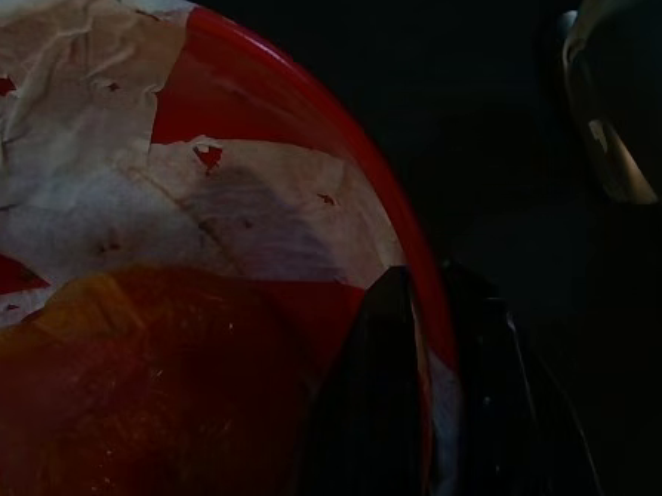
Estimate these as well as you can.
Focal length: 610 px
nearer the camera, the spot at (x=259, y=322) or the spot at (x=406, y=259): The spot at (x=406, y=259)
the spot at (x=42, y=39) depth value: 9.6 centimeters
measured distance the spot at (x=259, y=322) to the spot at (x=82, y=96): 5.5 centimeters
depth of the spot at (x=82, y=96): 11.3 centimeters
